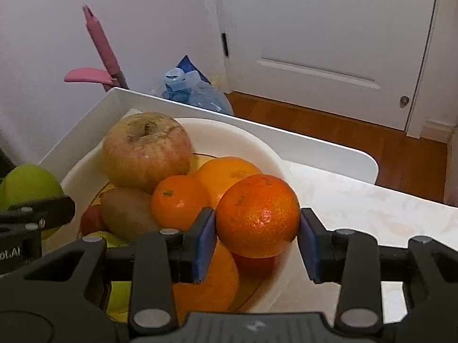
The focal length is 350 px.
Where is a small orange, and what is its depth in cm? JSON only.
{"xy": [179, 197], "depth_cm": 20.6}
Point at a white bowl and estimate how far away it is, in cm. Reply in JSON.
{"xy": [211, 137], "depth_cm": 30.5}
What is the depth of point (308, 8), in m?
1.136
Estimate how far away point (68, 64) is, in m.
0.796
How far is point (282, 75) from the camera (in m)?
1.397
